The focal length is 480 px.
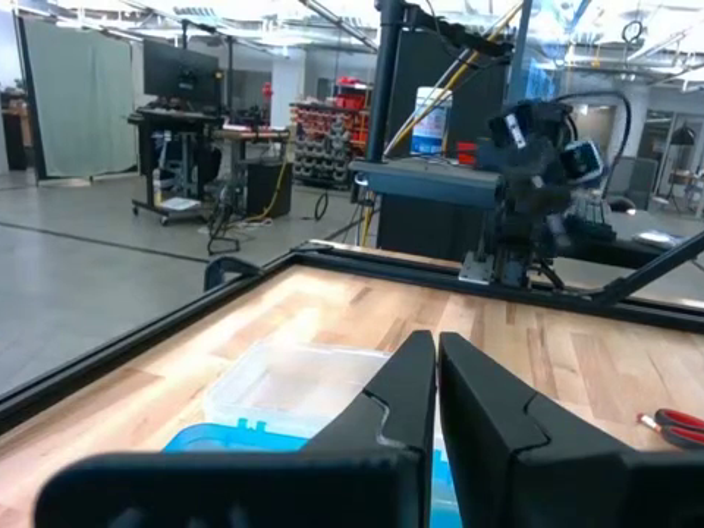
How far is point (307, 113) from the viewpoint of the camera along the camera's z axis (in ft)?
14.606

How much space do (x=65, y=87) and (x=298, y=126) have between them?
1898 millimetres

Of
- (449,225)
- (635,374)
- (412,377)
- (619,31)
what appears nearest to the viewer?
(412,377)

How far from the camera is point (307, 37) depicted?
4.333 meters

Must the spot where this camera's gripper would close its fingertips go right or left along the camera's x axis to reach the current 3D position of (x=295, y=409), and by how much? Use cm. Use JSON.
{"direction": "left", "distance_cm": 6.4}

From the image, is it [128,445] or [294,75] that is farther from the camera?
[294,75]

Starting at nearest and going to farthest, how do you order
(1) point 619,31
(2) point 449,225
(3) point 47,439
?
(3) point 47,439 → (2) point 449,225 → (1) point 619,31

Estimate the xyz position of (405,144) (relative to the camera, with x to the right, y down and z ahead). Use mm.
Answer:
(161, -356, 1407)

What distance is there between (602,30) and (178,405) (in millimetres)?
4236

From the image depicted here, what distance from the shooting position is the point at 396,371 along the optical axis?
82mm

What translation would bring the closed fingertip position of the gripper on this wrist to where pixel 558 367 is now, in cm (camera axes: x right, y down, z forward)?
(21.4, 9.7, 41.0)

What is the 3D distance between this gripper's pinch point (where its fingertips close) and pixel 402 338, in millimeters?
470

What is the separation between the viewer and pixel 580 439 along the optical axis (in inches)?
2.27

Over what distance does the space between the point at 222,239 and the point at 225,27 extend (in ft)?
7.210

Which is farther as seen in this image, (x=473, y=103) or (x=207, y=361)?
(x=473, y=103)

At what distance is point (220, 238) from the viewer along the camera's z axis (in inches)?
139.34

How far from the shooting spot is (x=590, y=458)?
0.040 m

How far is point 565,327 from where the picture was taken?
24.61 inches

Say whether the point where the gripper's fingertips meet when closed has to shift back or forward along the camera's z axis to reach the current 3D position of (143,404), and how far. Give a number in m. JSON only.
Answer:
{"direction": "forward", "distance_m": 0.301}

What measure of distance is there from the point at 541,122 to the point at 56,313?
2.429 m

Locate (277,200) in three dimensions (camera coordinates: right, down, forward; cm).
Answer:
(-62.4, -54.6, 414.3)

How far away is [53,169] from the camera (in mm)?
4132

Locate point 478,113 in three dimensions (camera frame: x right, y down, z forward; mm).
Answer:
(378, -447, 1384)

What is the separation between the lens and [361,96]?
4.330 m

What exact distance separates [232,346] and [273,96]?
4.373 meters

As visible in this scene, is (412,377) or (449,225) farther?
(449,225)

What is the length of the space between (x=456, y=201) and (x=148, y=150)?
3.477 meters
